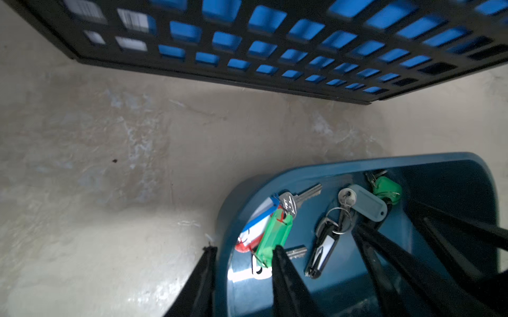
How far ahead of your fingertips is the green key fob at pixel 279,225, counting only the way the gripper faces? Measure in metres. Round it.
0.04 m
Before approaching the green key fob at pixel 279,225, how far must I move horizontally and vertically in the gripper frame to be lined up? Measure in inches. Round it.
1 in to the right; 1 in down
